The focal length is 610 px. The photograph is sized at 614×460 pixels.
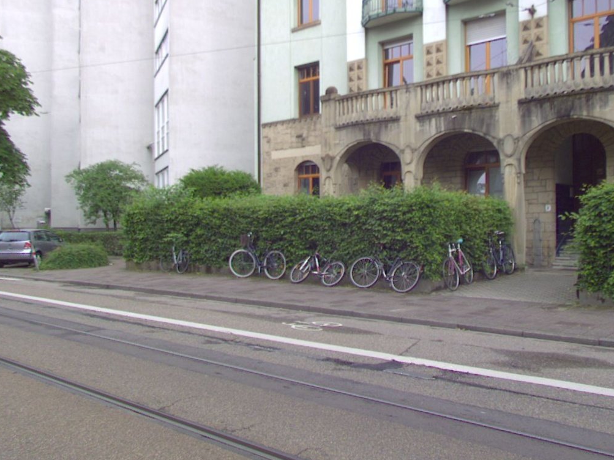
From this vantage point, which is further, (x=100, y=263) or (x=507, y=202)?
(x=100, y=263)

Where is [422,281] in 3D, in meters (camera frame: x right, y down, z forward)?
(2.37, 1.03, 12.46)

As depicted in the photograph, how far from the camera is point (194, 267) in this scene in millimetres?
17693

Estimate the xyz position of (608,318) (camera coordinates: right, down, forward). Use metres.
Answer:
(4.49, 1.28, 8.99)

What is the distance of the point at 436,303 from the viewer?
1102 centimetres

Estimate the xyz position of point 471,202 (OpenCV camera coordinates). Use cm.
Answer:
(365, -59, 1343)

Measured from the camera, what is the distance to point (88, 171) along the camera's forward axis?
3187cm

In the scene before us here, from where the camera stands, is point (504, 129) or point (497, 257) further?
point (504, 129)

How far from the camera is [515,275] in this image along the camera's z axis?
1467 centimetres

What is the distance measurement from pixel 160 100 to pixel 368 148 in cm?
1603

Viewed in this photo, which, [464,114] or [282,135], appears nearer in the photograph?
[464,114]

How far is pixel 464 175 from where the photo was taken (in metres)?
18.0

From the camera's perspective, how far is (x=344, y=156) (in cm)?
1922

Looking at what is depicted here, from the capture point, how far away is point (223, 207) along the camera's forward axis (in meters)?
16.7

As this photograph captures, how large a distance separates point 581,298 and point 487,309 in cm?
209

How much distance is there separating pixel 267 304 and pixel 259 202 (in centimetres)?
511

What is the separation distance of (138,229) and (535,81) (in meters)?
12.5

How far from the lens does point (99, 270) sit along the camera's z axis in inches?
844

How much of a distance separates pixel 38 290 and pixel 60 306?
12.9 ft

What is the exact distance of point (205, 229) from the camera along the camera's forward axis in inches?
686

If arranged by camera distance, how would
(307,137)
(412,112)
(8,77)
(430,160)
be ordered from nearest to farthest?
(412,112)
(430,160)
(307,137)
(8,77)

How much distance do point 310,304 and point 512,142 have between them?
7.31 meters

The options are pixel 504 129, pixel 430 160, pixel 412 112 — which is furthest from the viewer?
pixel 430 160
